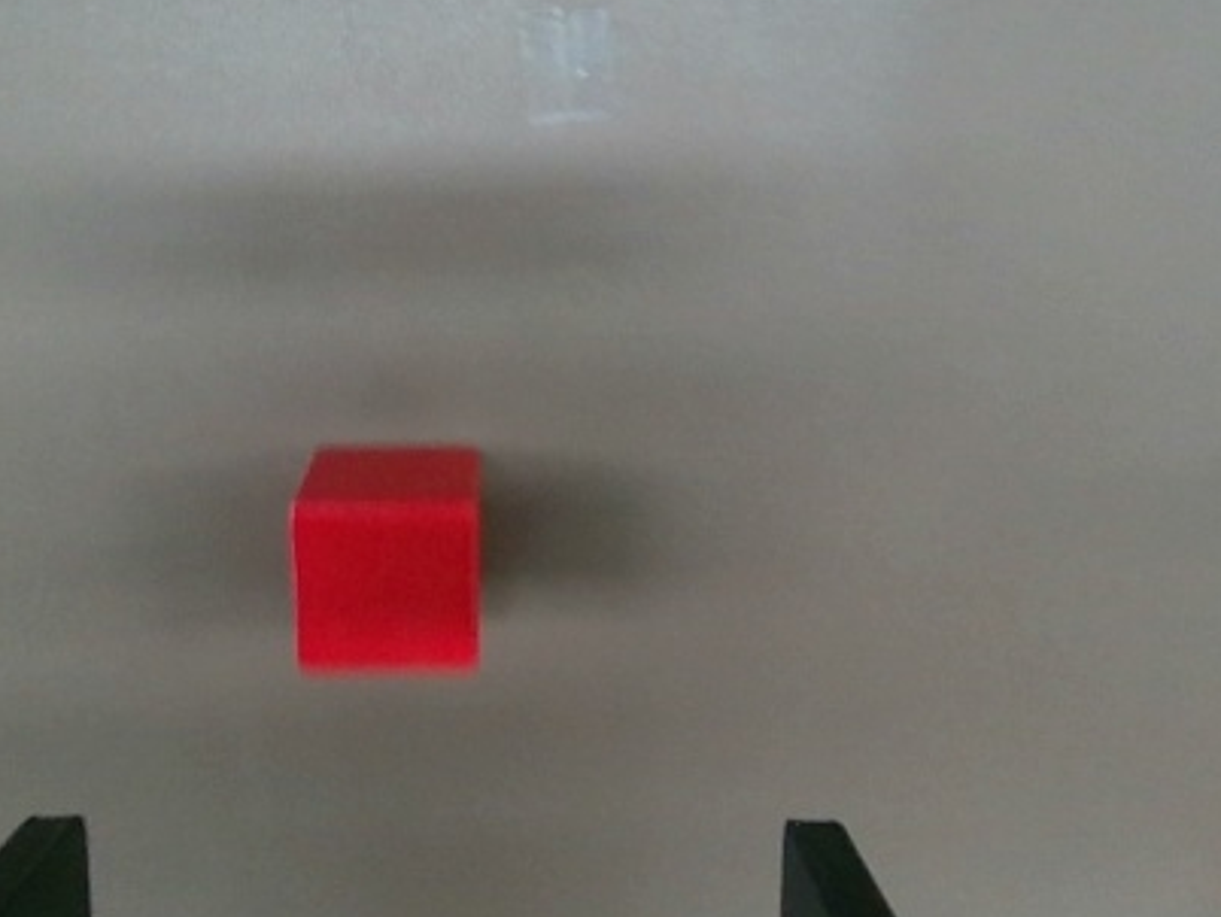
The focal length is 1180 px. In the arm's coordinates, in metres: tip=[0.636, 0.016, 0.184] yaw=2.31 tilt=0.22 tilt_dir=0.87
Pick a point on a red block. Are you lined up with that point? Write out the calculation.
Red block: pixel (387, 511)
Going straight down, the gripper lands at: (457, 415)
Gap right in the image ≈ -0.019 m
Gap up in the image ≈ -0.010 m
Image right, in the arm's axes = (cos(yaw), sin(yaw)) = (cos(2.31), sin(2.31)) = (-0.674, 0.739)
Image up, in the arm's axes = (-sin(yaw), cos(yaw)) = (-0.739, -0.674)
Move = gap right * image right + gap up * image up = -0.019 * (-0.674, 0.739) + (-0.010) * (-0.739, -0.674) = (0.020, -0.007) m
Target = tip + move = (0.636, 0.016) + (0.020, -0.007) = (0.656, 0.009) m
Distance to move = sqrt(0.020^2 + (-0.007)^2) = 0.021 m
Lined up (within 0.02 m)? 0.021 >= 0.02, so no
